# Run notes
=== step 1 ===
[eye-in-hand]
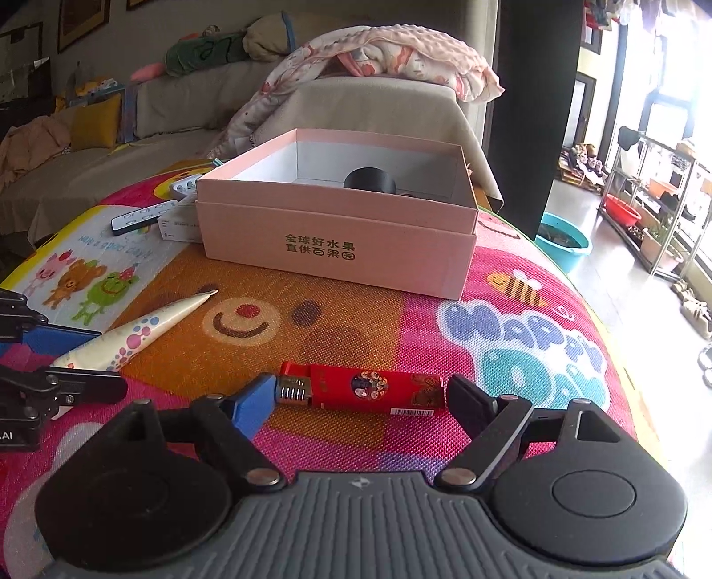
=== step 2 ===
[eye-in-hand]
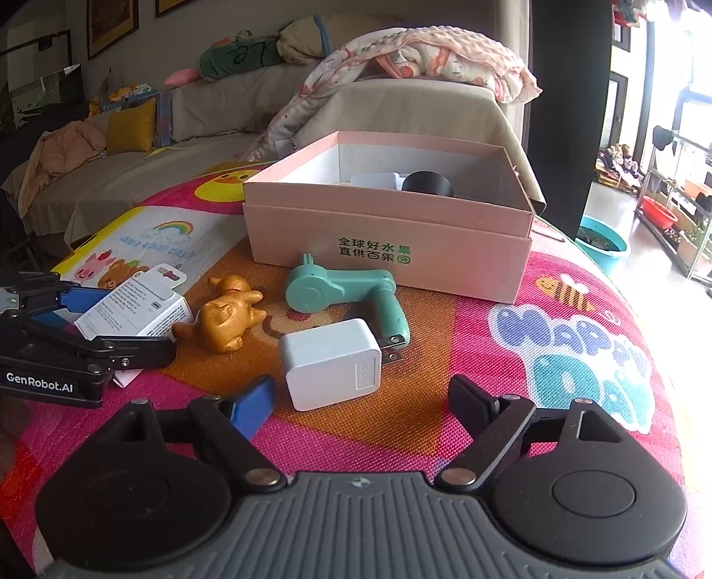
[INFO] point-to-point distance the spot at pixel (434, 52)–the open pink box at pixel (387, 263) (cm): 41.4
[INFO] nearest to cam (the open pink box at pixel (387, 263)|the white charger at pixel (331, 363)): white charger
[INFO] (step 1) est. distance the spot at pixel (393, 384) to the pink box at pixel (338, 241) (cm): 10.6
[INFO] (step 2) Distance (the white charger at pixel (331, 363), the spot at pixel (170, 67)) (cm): 194.2
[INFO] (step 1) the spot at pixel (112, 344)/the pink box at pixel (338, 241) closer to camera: spot at pixel (112, 344)
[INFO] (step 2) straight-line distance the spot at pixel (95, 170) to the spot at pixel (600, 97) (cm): 193.8
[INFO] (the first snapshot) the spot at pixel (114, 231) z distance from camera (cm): 26.7
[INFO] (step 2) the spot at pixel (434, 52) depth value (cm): 40.0
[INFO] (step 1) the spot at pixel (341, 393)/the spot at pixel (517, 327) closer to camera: spot at pixel (341, 393)
